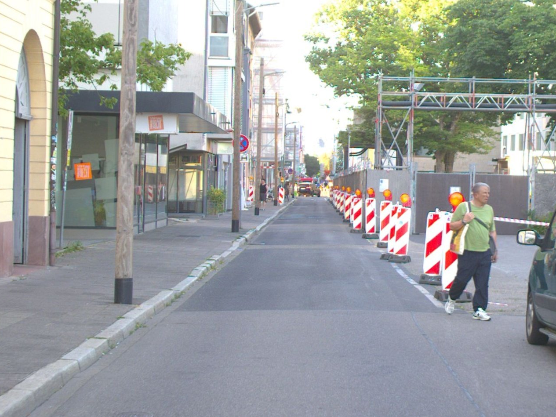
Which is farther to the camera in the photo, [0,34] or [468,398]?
[0,34]

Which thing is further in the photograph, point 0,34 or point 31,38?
point 31,38

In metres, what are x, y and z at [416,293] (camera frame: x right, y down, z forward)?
(2.00, 1.22, 21.69)

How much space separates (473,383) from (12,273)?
10.9 metres

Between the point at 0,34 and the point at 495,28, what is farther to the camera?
the point at 495,28

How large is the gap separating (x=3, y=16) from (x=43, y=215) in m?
5.70

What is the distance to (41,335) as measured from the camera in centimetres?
1438

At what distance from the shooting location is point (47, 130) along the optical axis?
24.9m

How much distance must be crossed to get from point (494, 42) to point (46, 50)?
164ft

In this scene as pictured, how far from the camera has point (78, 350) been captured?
13228mm

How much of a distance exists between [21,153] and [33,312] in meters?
5.69

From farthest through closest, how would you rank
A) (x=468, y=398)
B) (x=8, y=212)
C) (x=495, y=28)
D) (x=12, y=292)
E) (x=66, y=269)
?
(x=495, y=28) → (x=66, y=269) → (x=8, y=212) → (x=12, y=292) → (x=468, y=398)

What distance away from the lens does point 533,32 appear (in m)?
70.1

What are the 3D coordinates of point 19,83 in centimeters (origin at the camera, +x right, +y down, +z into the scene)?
(-370, -179, 2172)

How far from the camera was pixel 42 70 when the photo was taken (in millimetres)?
24641

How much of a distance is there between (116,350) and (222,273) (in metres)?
13.0

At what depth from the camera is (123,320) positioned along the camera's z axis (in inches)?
641

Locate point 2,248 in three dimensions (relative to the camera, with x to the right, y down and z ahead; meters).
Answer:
(-3.75, 0.55, 20.68)

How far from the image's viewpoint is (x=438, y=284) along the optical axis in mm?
24596

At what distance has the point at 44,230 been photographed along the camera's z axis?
2498 cm

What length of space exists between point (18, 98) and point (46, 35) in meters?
2.53

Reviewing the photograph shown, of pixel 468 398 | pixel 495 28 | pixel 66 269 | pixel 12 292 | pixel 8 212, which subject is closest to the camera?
pixel 468 398

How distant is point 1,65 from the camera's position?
19893 mm
